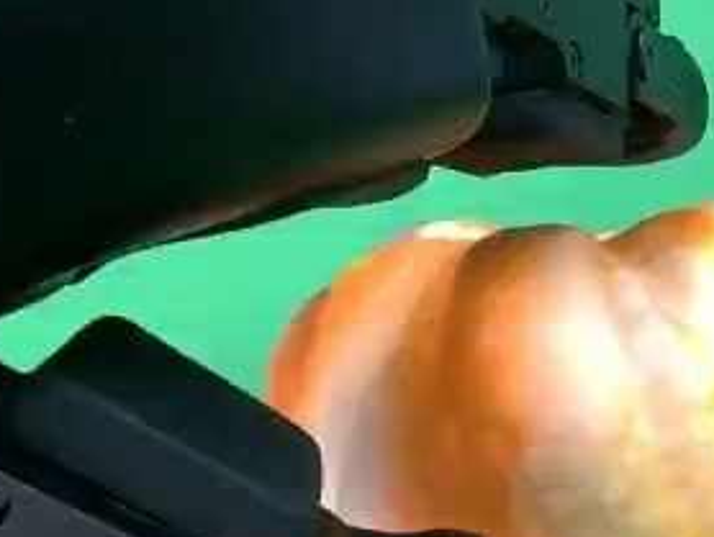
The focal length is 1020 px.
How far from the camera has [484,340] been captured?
5.98 inches

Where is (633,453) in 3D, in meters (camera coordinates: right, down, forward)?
(0.041, 0.027, 0.145)

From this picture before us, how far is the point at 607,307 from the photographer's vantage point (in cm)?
15.1

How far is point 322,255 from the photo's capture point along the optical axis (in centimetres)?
29.6

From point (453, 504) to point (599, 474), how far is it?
24mm

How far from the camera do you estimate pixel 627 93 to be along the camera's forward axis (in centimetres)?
13.3

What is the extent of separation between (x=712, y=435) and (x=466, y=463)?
38mm

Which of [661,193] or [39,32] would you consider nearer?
[39,32]

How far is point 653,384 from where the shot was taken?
0.481 feet

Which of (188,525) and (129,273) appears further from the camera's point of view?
(129,273)

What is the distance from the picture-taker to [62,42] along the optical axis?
67mm

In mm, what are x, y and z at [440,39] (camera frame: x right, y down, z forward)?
(7, -18, 86)

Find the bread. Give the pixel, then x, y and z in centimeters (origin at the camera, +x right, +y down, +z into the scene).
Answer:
(625, 394), at (4.0, 1.8, 14.6)

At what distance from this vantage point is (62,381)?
3.30 inches

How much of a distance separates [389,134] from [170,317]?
22.3 cm

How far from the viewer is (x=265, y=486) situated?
8.6 cm

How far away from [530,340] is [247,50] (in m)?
0.09
